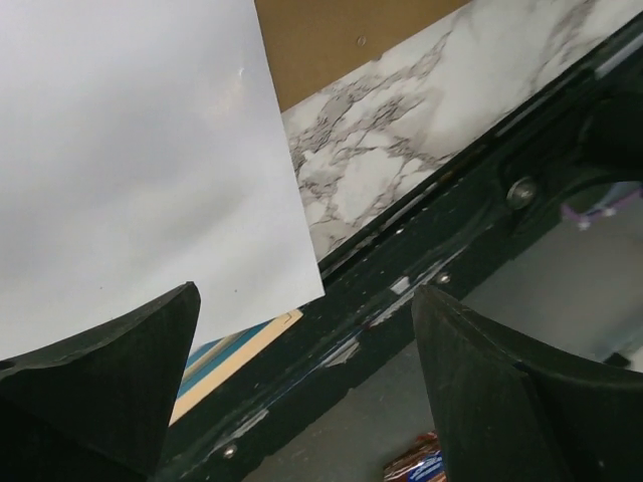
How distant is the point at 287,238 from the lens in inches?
10.32

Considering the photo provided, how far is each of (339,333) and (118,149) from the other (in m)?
0.216

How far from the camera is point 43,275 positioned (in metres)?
0.207

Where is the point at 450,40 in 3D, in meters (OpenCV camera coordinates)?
(0.079, -0.128, 0.243)

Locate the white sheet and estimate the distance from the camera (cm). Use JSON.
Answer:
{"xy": [132, 151], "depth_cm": 19.6}

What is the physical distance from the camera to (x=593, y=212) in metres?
0.404

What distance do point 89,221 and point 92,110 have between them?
57 millimetres

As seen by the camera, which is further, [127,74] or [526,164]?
[526,164]

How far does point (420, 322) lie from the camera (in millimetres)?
139

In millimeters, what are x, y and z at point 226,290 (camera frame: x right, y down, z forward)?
(-65, 30, 261)

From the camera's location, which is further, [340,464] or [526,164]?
[340,464]

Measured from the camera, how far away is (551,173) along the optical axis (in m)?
0.333

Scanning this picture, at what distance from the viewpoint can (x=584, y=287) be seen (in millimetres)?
476

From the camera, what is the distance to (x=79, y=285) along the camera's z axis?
8.57 inches

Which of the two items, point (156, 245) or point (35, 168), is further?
point (156, 245)

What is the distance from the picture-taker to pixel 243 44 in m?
0.193

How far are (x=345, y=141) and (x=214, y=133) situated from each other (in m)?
0.080
